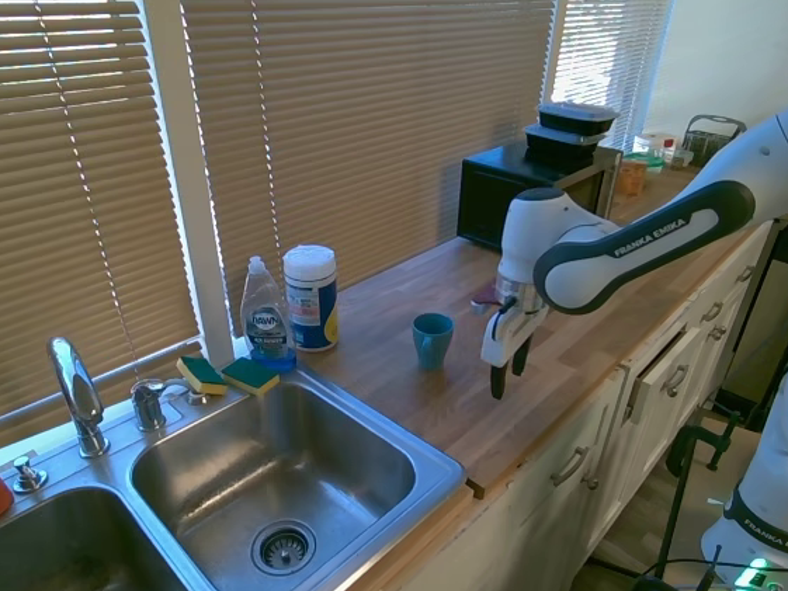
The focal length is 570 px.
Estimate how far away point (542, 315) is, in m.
0.978
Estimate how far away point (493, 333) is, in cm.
84.9
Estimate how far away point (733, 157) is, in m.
0.641
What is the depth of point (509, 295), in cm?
87.4
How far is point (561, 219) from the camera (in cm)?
80.5
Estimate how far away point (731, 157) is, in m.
0.644
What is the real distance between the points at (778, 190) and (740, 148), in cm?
6.3
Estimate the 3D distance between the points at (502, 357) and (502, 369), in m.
0.060
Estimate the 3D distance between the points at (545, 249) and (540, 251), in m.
0.009
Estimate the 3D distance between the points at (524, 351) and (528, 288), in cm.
18.1
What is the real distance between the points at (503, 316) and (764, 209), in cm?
34.6
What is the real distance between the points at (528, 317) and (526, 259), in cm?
13.0
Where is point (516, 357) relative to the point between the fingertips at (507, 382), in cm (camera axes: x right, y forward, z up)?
1.9, 1.5, 4.3
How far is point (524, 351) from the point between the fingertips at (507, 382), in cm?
6.2
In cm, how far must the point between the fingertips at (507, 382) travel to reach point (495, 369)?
8.3
